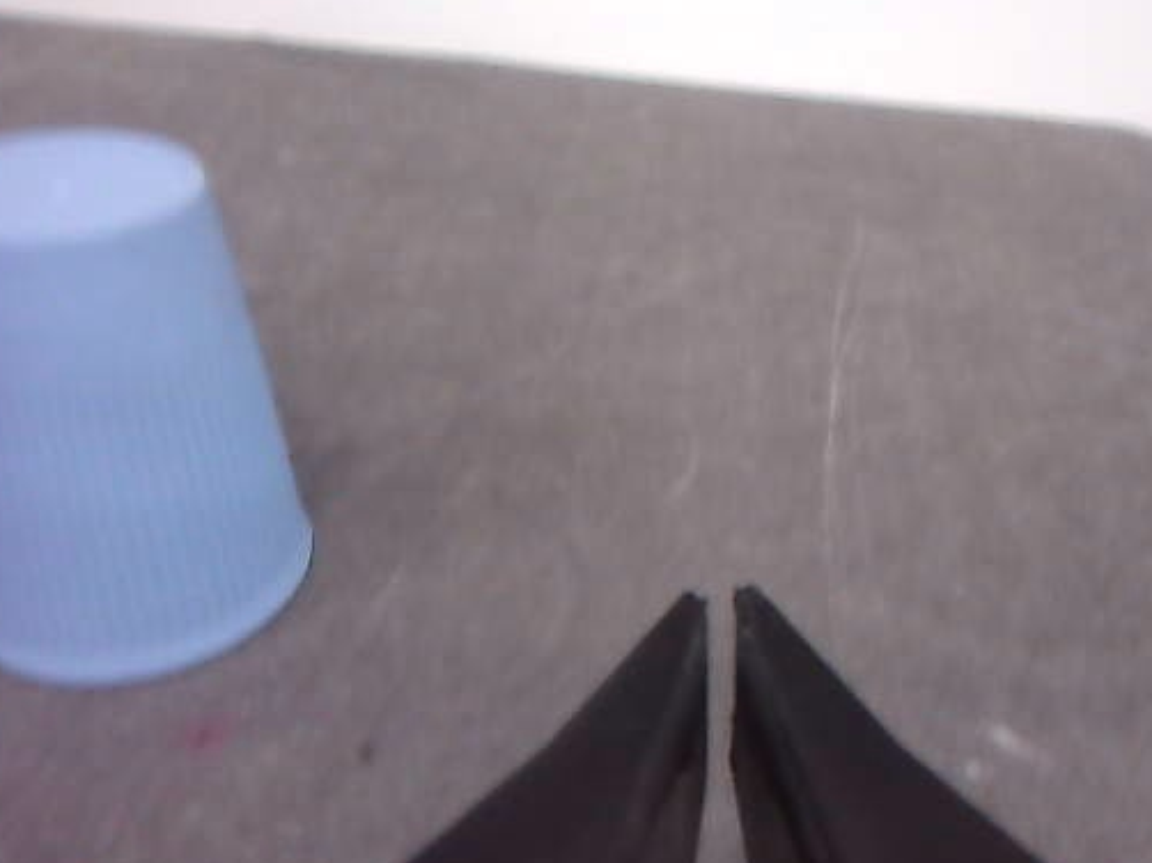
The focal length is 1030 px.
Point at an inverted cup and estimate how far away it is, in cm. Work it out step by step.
Position in the image: (111, 405)
Endpoints: (138, 134), (138, 680)
Span in the image = 680 - 134 = 546 px
Real span ≈ 12.8 cm
Depth = focal length * real span / span in the image = 1030 * 12.8 / 546 = 24.1 cm
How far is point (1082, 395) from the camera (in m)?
0.41
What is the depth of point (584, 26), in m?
0.67
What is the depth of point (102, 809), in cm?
21.9
